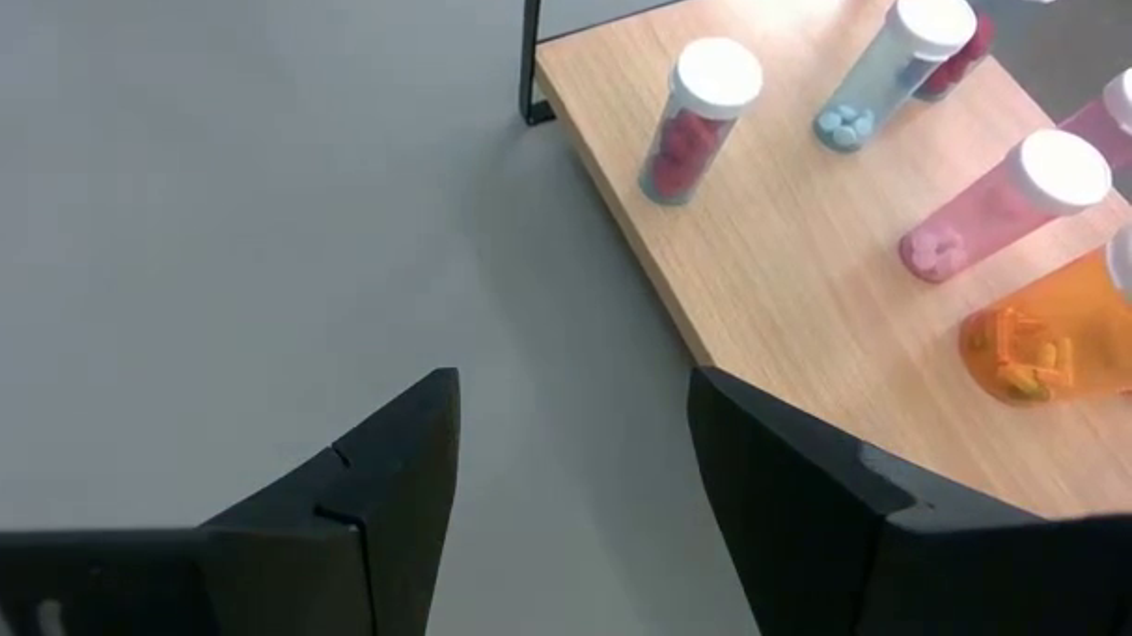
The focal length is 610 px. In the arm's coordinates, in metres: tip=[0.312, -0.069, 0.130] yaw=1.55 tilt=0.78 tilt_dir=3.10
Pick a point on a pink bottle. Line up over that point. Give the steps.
Pink bottle: pixel (1047, 181)
Where the gripper would land: (556, 492)
Error right in the image: about 0.136 m
Error up in the image: about 0.073 m
Image right, in the arm's axes = (cos(yaw), sin(yaw)) = (cos(1.55), sin(1.55)) = (0.021, 1.000)
Image up, in the arm's axes = (-sin(yaw), cos(yaw)) = (-1.000, 0.021)
Move = error right * image right + error up * image up = 0.136 * (0.021, 1.000) + 0.073 * (-1.000, 0.021) = (-0.070, 0.138) m
Goal = tip + move = (0.312, -0.069) + (-0.070, 0.138) = (0.242, 0.069) m
Distance to move = sqrt((-0.070)^2 + 0.138^2) = 0.155 m
Already lined up (within 0.02 m)? 0.155 >= 0.02, so no
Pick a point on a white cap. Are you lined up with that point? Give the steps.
White cap: pixel (718, 73)
Where the gripper would land: (556, 492)
Error right in the image: about 0.044 m
Error up in the image: about 0.107 m
Image right, in the arm's axes = (cos(yaw), sin(yaw)) = (cos(1.55), sin(1.55)) = (0.021, 1.000)
Image up, in the arm's axes = (-sin(yaw), cos(yaw)) = (-1.000, 0.021)
Move = error right * image right + error up * image up = 0.044 * (0.021, 1.000) + 0.107 * (-1.000, 0.021) = (-0.106, 0.046) m
Goal = tip + move = (0.312, -0.069) + (-0.106, 0.046) = (0.206, -0.023) m
Distance to move = sqrt((-0.106)^2 + 0.046^2) = 0.116 m
Lined up (within 0.02 m)? 0.116 >= 0.02, so no
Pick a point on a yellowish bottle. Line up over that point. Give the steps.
Yellowish bottle: pixel (1047, 340)
Where the gripper would land: (556, 492)
Error right in the image: about 0.148 m
Error up in the image: about 0.037 m
Image right, in the arm's axes = (cos(yaw), sin(yaw)) = (cos(1.55), sin(1.55)) = (0.021, 1.000)
Image up, in the arm's axes = (-sin(yaw), cos(yaw)) = (-1.000, 0.021)
Move = error right * image right + error up * image up = 0.148 * (0.021, 1.000) + 0.037 * (-1.000, 0.021) = (-0.034, 0.149) m
Goal = tip + move = (0.312, -0.069) + (-0.034, 0.149) = (0.278, 0.080) m
Distance to move = sqrt((-0.034)^2 + 0.149^2) = 0.153 m
Already lined up (within 0.02 m)? 0.153 >= 0.02, so no
